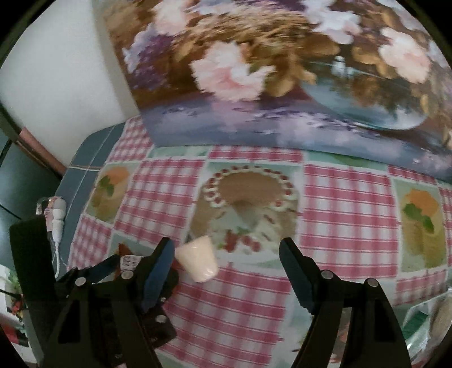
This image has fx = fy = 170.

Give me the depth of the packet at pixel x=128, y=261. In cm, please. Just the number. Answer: 16.4
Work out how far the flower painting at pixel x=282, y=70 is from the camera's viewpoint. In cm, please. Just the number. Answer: 13.2
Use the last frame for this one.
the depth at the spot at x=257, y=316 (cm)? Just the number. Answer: 13.0
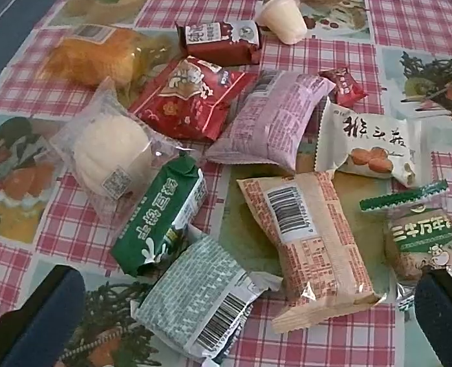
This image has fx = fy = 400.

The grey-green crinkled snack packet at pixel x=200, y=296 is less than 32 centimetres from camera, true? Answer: Yes.
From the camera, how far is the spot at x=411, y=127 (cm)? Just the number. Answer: 28.7
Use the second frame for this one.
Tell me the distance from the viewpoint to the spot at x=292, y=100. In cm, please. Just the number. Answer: 27.3
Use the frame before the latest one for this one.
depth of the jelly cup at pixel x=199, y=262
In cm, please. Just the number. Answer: 14.2
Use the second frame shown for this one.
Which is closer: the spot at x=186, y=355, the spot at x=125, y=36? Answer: spot at x=186, y=355
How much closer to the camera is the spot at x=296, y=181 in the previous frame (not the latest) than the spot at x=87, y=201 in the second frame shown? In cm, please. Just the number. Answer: 10.5
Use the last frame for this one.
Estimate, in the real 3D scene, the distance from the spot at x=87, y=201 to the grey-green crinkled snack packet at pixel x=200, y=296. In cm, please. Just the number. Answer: 12.3
